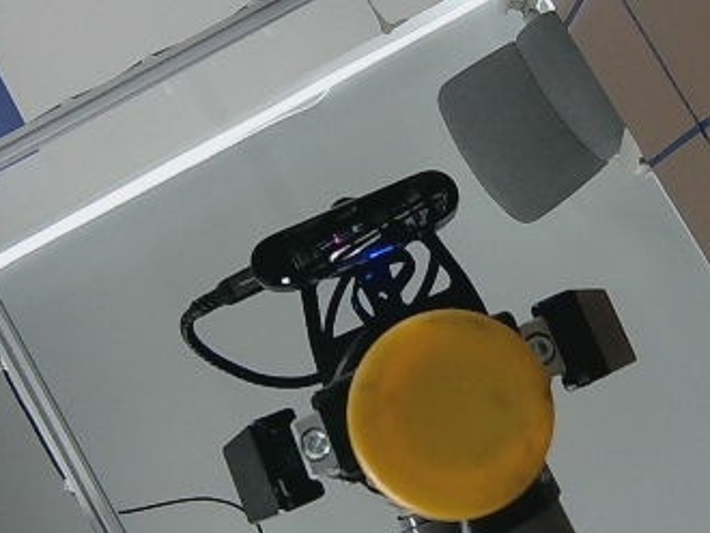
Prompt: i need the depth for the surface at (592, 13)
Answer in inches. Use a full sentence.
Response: The surface at (592, 13) lies at roughly 52 in from the camera.

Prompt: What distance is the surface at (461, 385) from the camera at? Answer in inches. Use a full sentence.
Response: In this image, the depth of the surface at (461, 385) is roughly 7 in.

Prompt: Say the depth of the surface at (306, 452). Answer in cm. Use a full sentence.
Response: The depth of the surface at (306, 452) is 29 cm.

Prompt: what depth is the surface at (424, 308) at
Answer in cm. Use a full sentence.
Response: In this image, the depth of the surface at (424, 308) is roughly 40 cm.

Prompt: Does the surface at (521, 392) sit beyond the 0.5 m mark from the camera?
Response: No

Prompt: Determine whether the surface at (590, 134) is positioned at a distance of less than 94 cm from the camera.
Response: No

